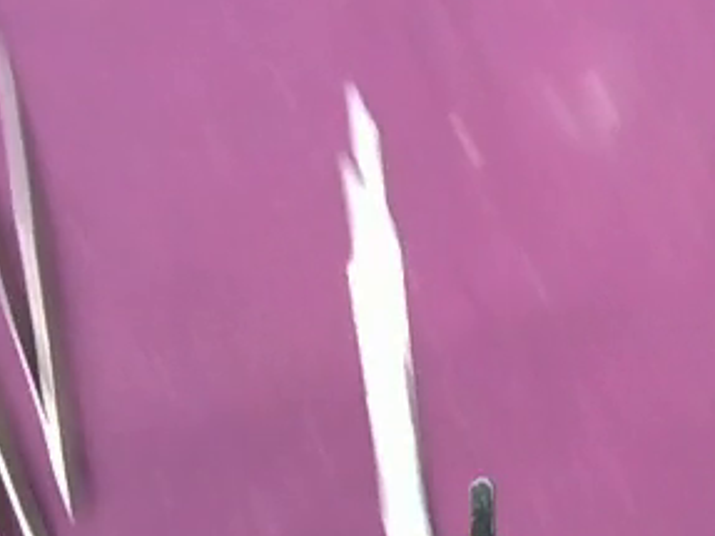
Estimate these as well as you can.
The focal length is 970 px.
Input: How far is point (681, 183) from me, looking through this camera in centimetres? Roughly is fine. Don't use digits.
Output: twenty-six centimetres
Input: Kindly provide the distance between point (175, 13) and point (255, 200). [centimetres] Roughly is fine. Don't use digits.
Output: five centimetres
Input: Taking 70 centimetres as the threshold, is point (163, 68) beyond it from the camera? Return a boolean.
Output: false
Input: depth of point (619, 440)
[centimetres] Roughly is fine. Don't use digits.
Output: twenty-six centimetres
